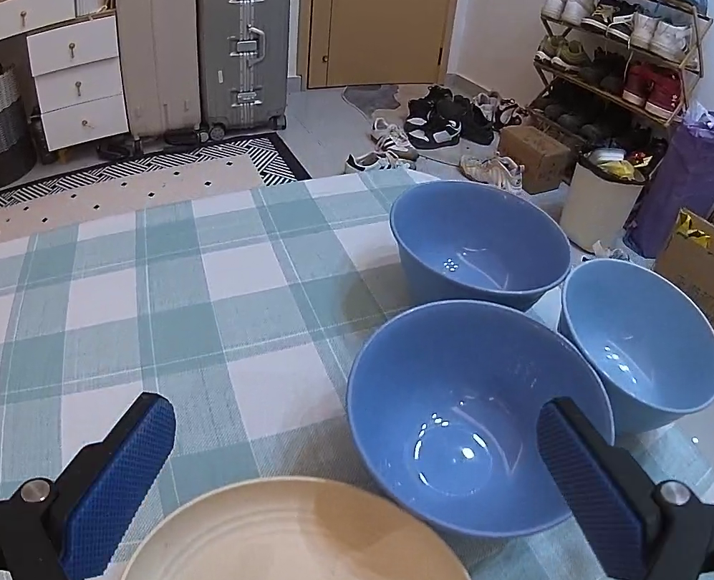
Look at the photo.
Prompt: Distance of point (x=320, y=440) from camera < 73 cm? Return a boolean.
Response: True

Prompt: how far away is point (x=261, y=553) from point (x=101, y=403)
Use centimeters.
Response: 21.9 cm.

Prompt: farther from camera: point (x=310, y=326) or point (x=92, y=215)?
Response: Point (x=92, y=215).

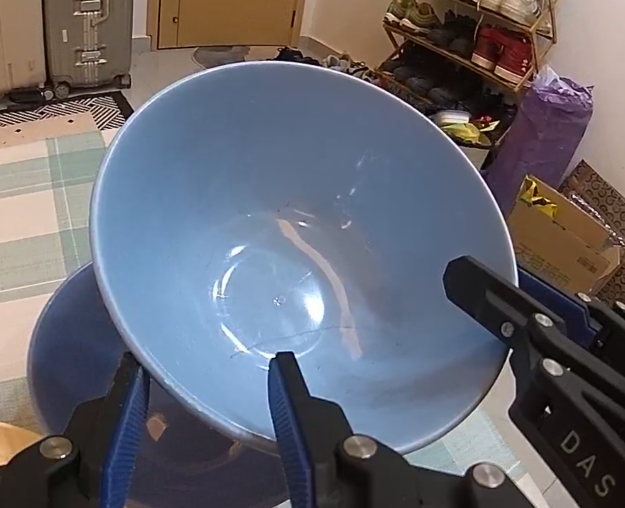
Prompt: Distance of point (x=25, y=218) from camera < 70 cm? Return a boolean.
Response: True

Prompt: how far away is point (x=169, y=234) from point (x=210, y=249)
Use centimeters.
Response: 2.7 cm.

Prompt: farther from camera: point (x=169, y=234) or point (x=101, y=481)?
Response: Point (x=169, y=234).

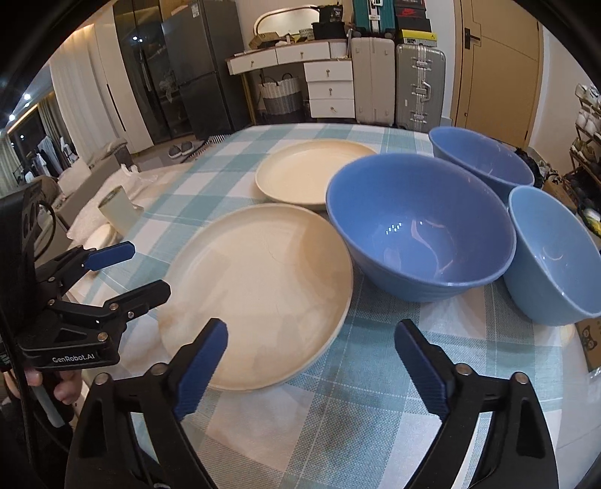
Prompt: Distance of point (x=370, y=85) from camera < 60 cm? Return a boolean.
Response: False

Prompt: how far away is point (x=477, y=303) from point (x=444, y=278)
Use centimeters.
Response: 5.0 cm.

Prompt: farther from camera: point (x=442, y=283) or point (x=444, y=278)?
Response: Point (x=444, y=278).

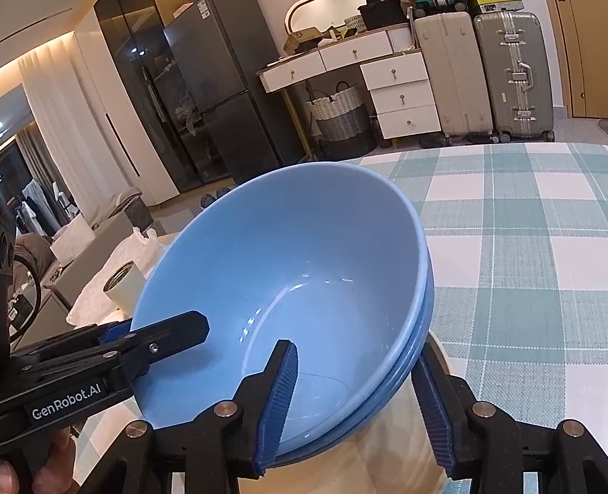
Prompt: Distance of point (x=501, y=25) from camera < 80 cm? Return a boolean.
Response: False

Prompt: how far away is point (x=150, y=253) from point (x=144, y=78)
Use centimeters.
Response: 270.2 cm.

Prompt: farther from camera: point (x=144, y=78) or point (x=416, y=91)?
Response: Point (x=144, y=78).

